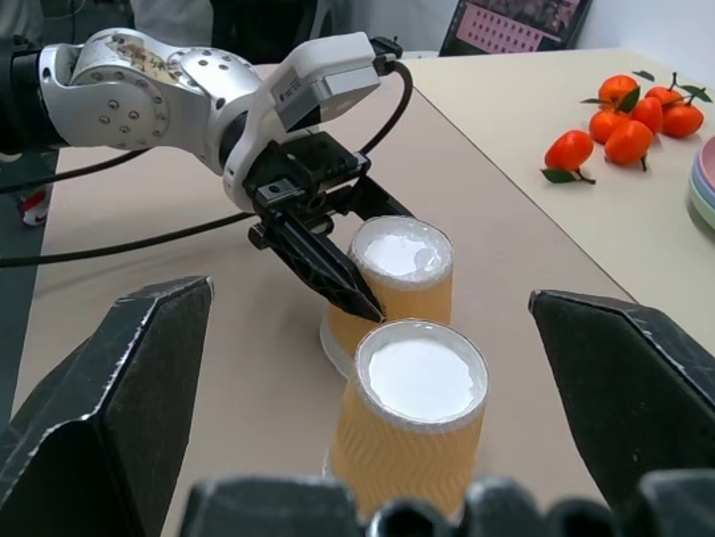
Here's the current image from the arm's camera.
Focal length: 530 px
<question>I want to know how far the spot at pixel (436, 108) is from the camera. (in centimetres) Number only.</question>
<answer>62.1</answer>
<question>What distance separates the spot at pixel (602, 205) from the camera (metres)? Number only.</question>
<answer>0.485</answer>
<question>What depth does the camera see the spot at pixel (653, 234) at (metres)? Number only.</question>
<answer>0.451</answer>
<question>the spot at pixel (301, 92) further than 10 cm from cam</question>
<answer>Yes</answer>
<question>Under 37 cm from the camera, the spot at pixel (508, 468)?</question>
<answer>Yes</answer>
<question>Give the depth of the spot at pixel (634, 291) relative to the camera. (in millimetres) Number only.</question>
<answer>390</answer>
